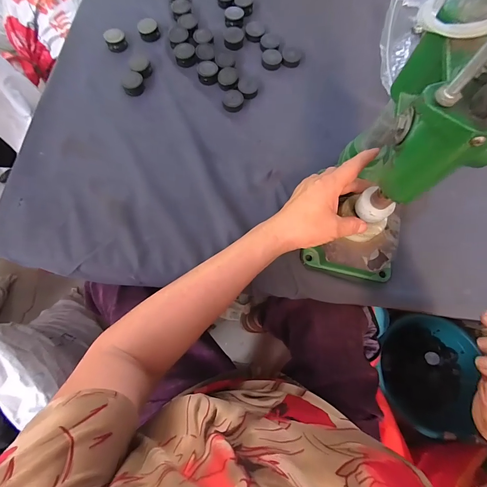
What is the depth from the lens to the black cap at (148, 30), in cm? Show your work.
Edges: (149, 17), (149, 42)
Physical span parallel to the image plane ≈ 4.1 cm
Span in the image = 42 - 17 = 25 px
Focal length ≈ 280 px
Depth = focal length × physical span / span in the image = 280 × 4.1 / 25 = 45.9 cm
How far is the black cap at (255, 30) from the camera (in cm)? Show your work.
Edges: (255, 20), (255, 42)
Physical span parallel to the image plane ≈ 3.7 cm
Span in the image = 42 - 20 = 22 px
Depth = focal length × physical span / span in the image = 280 × 3.7 / 22 = 47.1 cm
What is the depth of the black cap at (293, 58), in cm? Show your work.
Edges: (292, 46), (292, 68)
Physical span parallel to the image plane ≈ 3.6 cm
Span in the image = 68 - 46 = 22 px
Depth = focal length × physical span / span in the image = 280 × 3.6 / 22 = 45.8 cm
